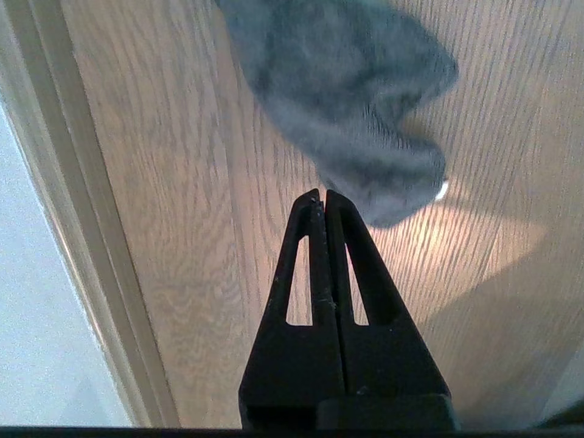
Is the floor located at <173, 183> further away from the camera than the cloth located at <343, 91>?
yes
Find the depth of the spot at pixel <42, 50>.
0.274 m
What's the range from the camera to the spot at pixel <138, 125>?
0.333 m
